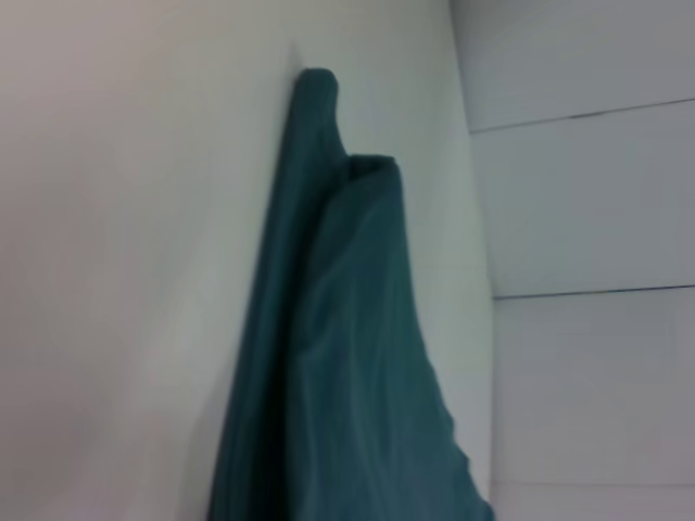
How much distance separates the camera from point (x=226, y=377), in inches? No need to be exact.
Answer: roughly 8 in
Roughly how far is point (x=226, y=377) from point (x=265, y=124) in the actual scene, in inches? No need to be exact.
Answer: roughly 4 in
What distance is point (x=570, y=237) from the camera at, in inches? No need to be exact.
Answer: roughly 44 in
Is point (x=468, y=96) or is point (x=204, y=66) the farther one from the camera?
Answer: point (x=468, y=96)
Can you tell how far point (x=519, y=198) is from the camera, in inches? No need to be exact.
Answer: roughly 43 in
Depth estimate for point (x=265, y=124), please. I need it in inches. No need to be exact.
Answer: roughly 10 in
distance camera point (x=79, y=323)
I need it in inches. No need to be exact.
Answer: roughly 6 in
